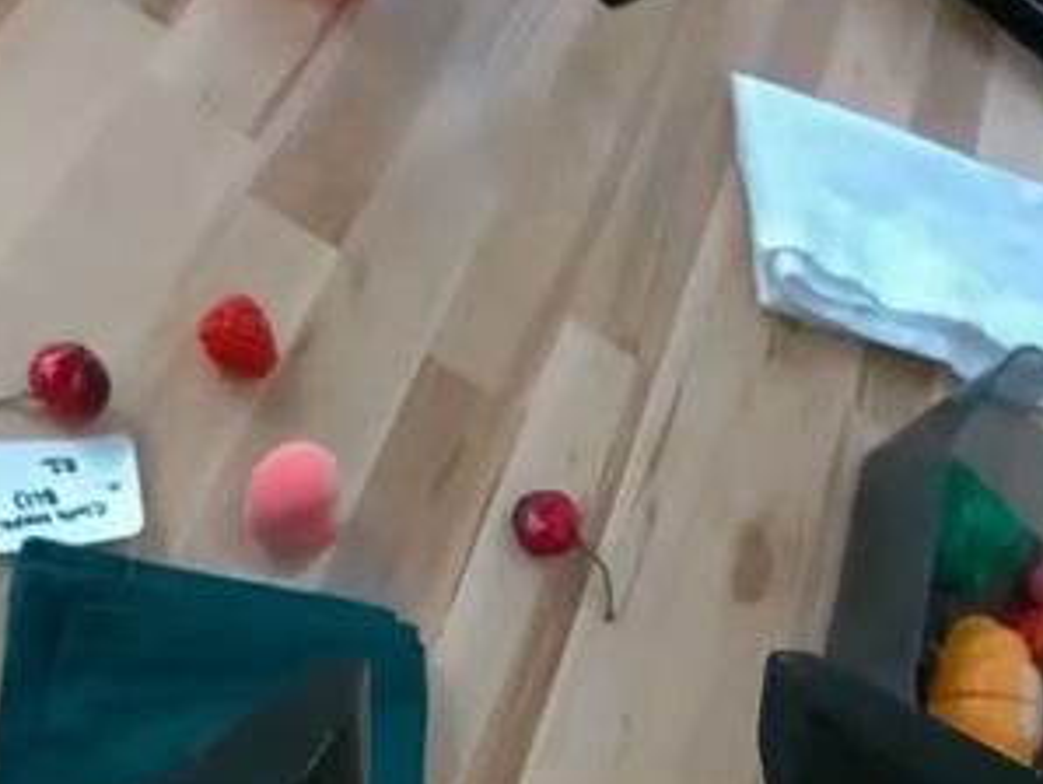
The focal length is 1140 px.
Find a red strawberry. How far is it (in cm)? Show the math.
Position in the image: (243, 330)
Edge pixels: (221, 303), (259, 378)
Span in pixels = √((259 - 221)² + (378 - 303)²) = 84 px
True span ≈ 2.7 cm
Distance from the camera = focal length × true span / span in pixels = 1140 × 2.7 / 84 = 36.6 cm
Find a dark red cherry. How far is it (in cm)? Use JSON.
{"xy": [68, 383], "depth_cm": 33.4}
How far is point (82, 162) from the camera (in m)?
0.378
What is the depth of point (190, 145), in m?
0.399
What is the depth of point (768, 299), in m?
0.491
